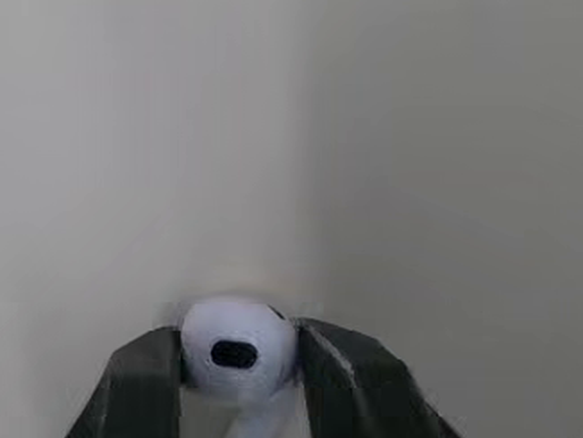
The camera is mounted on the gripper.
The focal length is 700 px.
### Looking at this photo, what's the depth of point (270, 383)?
It's about 0.097 metres away.

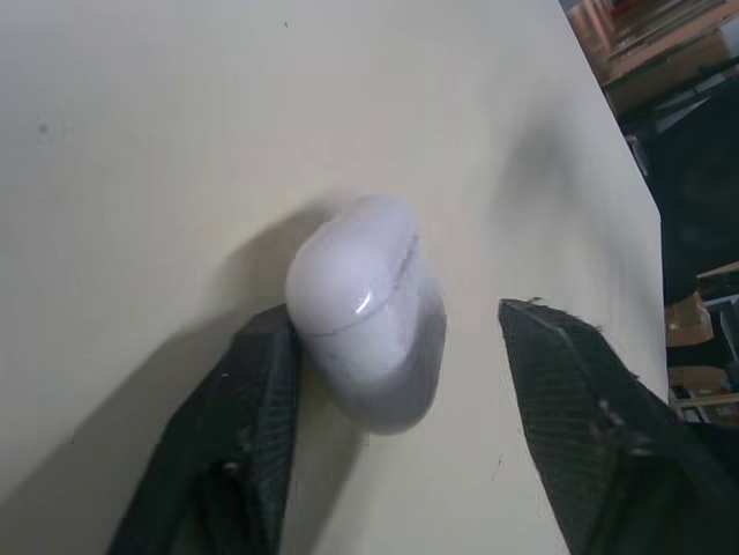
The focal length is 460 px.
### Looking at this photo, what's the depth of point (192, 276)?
It's about 0.093 metres away.

